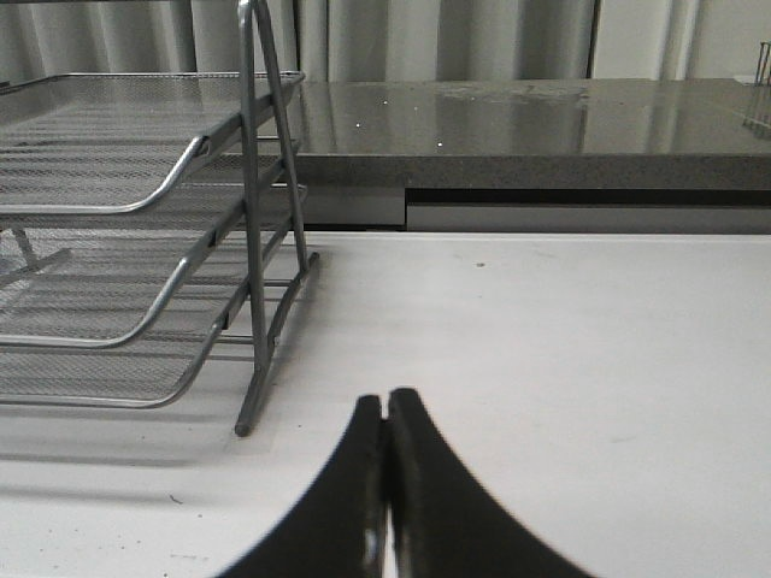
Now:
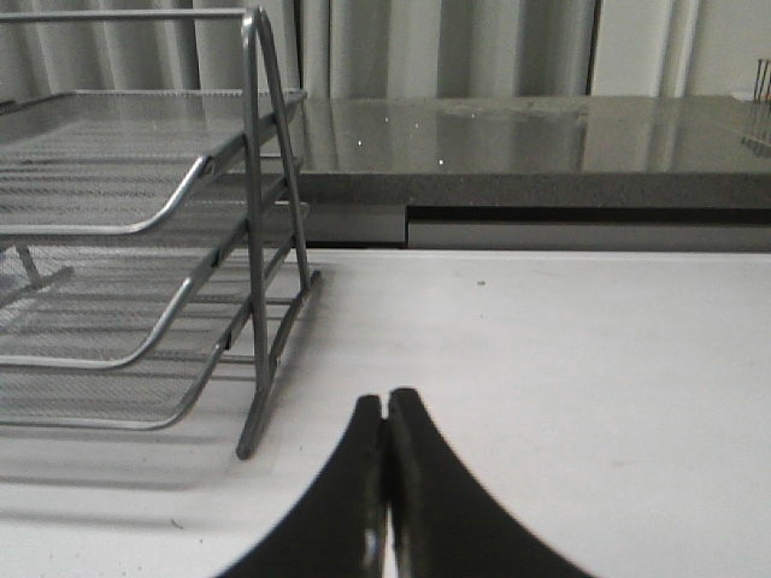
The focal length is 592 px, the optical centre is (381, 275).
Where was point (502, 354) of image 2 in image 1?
[501, 335]
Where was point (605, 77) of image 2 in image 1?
[605, 61]
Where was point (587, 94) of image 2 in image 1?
[587, 77]
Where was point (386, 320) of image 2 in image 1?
[384, 302]
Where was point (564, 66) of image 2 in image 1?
[564, 49]
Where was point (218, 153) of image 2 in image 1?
[214, 133]
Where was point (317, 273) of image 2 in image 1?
[315, 255]
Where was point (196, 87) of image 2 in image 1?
[193, 70]
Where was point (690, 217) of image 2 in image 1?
[691, 199]
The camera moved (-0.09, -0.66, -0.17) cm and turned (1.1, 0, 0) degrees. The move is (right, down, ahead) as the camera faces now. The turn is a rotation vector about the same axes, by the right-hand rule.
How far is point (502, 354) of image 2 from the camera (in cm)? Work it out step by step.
In image 1: (501, 335)
Lens distortion: small
With the camera's turn undone = (501, 335) rotated by (-1.1, 0, 0) degrees = (501, 347)
Disparity in y = 347 − 354 = -7 px, too small to triangulate
Depth by eye ≈ 50.1 cm
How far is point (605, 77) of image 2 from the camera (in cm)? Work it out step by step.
In image 1: (605, 61)
Lens distortion: small
With the camera's turn undone = (605, 61) rotated by (-1.1, 0, 0) degrees = (603, 74)
Disparity in y = 74 − 77 = -3 px, too small to triangulate
Depth by eye ≈ 113.2 cm
